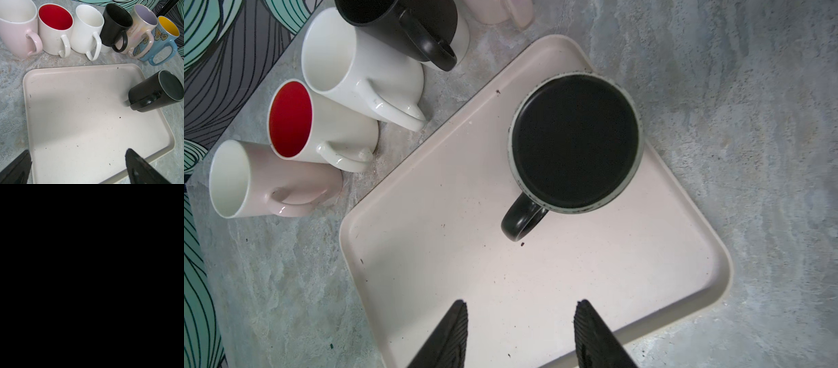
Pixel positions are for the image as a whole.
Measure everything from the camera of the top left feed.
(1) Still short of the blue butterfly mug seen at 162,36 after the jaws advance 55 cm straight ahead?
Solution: No.
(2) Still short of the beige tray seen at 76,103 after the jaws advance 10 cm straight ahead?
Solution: Yes.
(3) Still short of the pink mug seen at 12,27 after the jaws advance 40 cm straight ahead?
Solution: No.
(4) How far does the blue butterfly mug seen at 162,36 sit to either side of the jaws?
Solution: 26.3 cm right.
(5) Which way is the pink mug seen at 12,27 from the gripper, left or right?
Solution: Left.
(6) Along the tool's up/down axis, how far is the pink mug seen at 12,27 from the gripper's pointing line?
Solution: 10.6 cm up.
